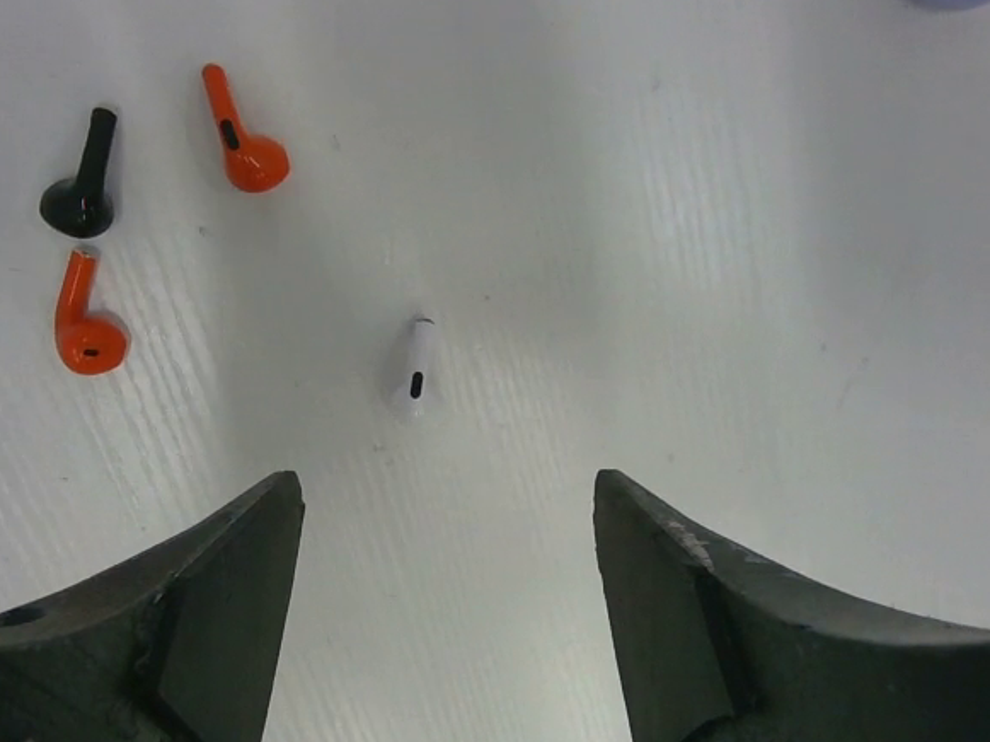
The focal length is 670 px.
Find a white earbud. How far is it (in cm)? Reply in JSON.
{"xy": [413, 393], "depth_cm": 20.5}
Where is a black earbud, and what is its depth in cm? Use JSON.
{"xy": [75, 205], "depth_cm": 16.4}
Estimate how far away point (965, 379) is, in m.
0.263
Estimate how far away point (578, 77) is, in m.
0.195
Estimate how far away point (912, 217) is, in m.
0.236
